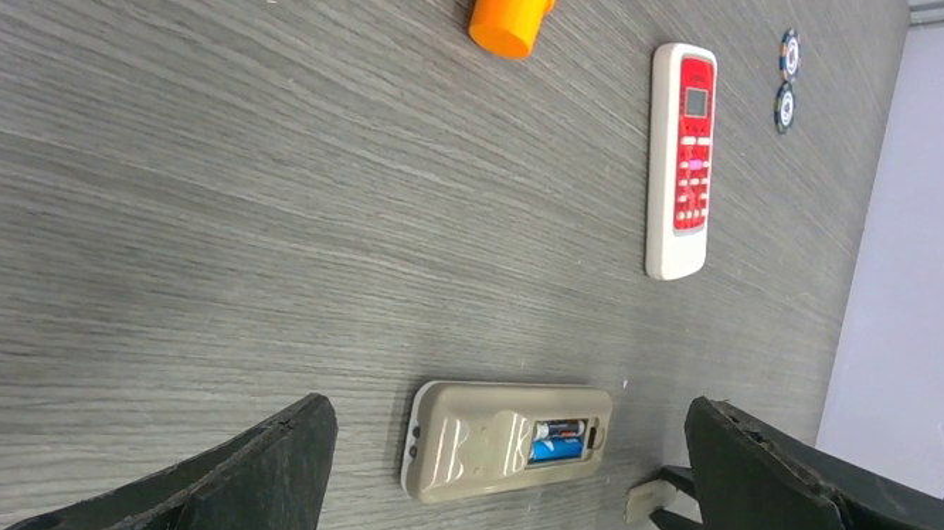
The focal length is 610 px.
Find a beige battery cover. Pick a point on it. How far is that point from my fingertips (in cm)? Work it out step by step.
Where the fingertips would meet: at (518, 405), depth: about 14.9 cm
Beige battery cover: at (471, 431), depth: about 24.9 cm
Forward = object depth - fingertip depth = 24.9 - 14.9 = 10.0 cm
Right of the fingertips: about -2.1 cm
Down from the fingertips: about 2.3 cm
Straight-line distance = sqrt(forward^2 + right^2 + down^2) = sqrt(10.0^2 + (-2.1)^2 + 2.3^2) = 10.5 cm
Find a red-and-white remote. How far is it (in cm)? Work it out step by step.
Pixel: (683, 63)
Edge pixels: (675, 277), (686, 44)
Span in the image = sqrt((686 - 675)^2 + (277 - 44)^2) = 233 px
Actual span: about 13.1 cm
Distance from the camera = focal length * actual span / span in the image = 610 * 13.1 / 233 = 34.3 cm
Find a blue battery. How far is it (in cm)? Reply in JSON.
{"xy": [554, 448], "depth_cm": 29.3}
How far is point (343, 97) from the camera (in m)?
0.204
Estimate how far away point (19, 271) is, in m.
0.147
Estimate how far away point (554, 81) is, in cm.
28.2
